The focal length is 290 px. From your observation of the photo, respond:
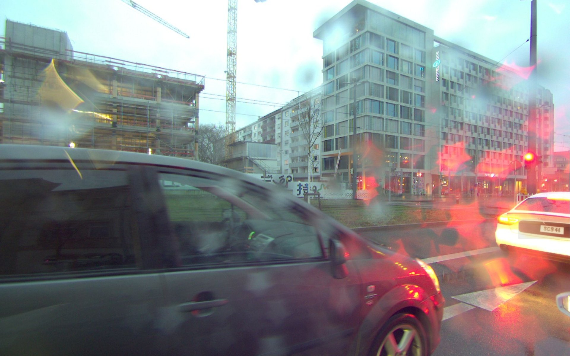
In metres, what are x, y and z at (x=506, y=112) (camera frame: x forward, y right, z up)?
(77.66, 58.26, 17.34)

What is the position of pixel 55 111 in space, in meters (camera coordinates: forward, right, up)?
(35.95, -28.51, 8.06)

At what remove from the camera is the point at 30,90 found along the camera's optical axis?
34.8 m

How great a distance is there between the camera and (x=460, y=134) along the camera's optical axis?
67163mm

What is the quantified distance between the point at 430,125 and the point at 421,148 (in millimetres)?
5483

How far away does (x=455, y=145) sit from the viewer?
66.7 metres

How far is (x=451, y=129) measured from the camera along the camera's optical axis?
6551 centimetres

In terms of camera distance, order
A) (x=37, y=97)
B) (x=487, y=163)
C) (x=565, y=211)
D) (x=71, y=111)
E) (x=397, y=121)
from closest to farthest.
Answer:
(x=565, y=211), (x=37, y=97), (x=71, y=111), (x=397, y=121), (x=487, y=163)

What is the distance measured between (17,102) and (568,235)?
47.6 m

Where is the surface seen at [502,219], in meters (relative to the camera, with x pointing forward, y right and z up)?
(5.63, 4.15, -0.74)

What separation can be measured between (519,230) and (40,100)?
46324mm

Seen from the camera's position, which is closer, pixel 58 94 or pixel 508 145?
pixel 58 94

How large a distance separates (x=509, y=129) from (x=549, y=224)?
93360 mm

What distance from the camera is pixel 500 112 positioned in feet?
251

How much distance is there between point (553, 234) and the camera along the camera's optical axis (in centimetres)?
497

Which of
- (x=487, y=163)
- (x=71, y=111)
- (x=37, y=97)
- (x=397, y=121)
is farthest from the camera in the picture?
(x=487, y=163)

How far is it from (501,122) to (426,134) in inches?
1179

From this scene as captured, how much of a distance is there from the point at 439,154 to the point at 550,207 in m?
65.4

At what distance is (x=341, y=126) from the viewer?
6128cm

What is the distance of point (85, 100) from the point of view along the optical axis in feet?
129

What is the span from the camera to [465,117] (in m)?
68.4

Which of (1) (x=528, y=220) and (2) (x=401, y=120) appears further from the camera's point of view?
(2) (x=401, y=120)

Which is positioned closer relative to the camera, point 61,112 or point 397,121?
point 61,112
